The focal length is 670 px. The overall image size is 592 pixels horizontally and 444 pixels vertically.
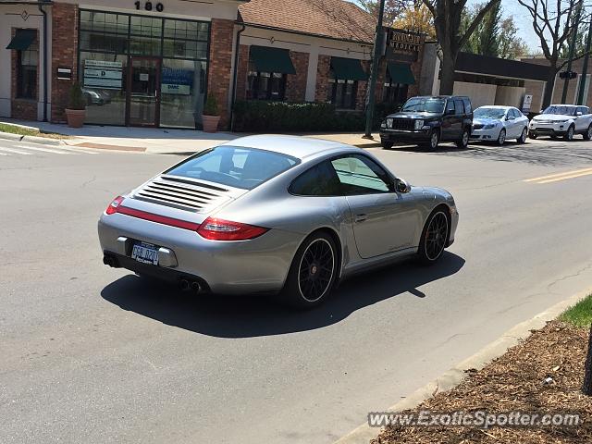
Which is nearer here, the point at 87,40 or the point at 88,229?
the point at 88,229

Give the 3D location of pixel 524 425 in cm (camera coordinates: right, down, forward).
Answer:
(126, 112, 369)

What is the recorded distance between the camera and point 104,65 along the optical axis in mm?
23125

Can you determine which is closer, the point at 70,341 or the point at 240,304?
the point at 70,341

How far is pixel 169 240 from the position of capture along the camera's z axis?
5.33 m

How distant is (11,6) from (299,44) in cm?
1113

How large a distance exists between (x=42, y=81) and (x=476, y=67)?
1012 inches

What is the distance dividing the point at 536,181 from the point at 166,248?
44.5ft

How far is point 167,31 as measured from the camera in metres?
23.8

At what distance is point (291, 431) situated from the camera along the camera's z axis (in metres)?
3.89

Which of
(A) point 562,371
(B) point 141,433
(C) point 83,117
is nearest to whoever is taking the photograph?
(B) point 141,433

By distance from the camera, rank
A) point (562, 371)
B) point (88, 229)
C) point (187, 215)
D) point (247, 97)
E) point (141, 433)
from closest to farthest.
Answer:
point (141, 433) < point (562, 371) < point (187, 215) < point (88, 229) < point (247, 97)

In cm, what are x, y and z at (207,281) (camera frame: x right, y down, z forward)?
(-70, 47, 528)

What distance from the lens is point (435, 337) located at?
5668 mm

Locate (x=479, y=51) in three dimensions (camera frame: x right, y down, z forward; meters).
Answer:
(17.68, -16.44, 64.50)

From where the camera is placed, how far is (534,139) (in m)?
35.3

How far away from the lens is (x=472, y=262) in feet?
27.1

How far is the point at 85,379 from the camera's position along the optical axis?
4.32 metres

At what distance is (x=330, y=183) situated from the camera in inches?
245

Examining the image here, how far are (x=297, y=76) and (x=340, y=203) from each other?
23.0m

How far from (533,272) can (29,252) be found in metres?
5.82

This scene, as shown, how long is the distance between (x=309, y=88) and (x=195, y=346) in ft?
82.0

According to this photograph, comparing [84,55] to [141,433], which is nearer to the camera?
[141,433]
